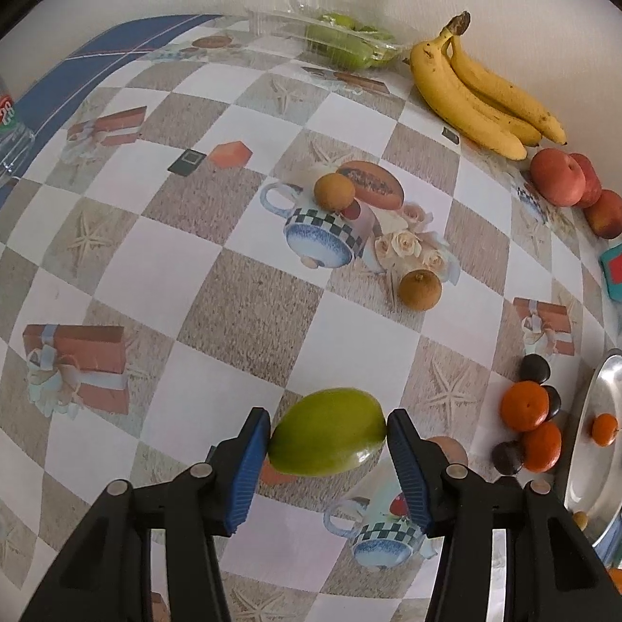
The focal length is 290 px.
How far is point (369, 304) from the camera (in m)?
0.178
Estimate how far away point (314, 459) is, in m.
0.107
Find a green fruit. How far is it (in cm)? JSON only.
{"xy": [332, 430], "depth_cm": 10.6}
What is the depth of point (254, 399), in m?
0.154
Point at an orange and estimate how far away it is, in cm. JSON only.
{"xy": [523, 411], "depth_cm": 16.5}
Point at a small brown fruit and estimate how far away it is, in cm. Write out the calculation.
Location: (419, 290)
Edges: (408, 308), (431, 271)
Span in the image = √((431 − 408)² + (308 − 271)²) = 44 px
True span ≈ 2.6 cm
Distance = focal length × true span ÷ span in the image = 290 × 2.6 ÷ 44 = 17.1 cm
